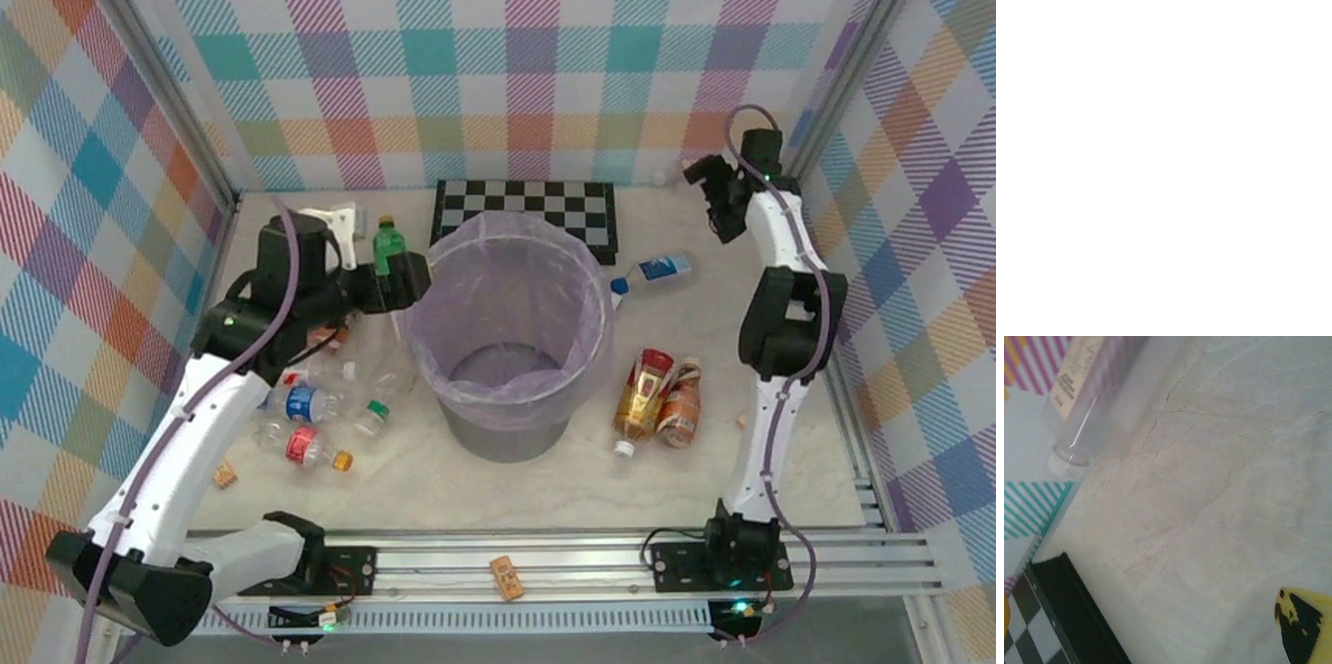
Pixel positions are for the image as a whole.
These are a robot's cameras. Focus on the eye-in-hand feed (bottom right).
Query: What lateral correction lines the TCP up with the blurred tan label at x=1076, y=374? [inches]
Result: 1.6 in to the left.
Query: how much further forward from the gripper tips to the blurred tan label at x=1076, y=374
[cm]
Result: 12.4 cm.
